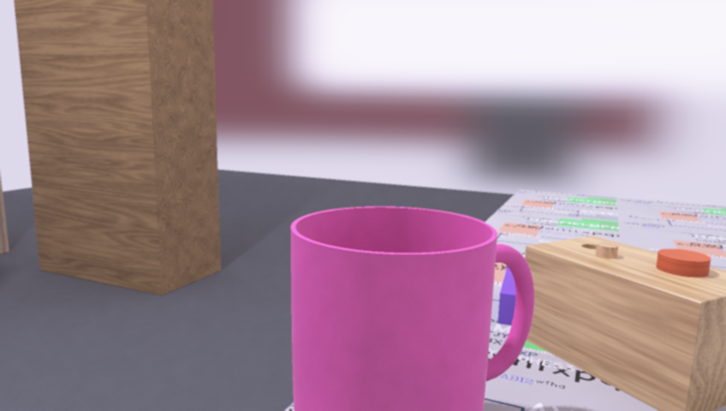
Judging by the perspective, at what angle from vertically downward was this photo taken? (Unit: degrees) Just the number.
79
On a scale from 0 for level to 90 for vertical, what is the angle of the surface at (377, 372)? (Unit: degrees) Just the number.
89
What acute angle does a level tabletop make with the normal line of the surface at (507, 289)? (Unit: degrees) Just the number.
89
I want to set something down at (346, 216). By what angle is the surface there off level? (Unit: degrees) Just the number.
90
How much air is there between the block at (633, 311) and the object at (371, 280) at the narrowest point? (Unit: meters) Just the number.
0.064
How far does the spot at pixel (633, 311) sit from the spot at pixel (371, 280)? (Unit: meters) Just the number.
0.189
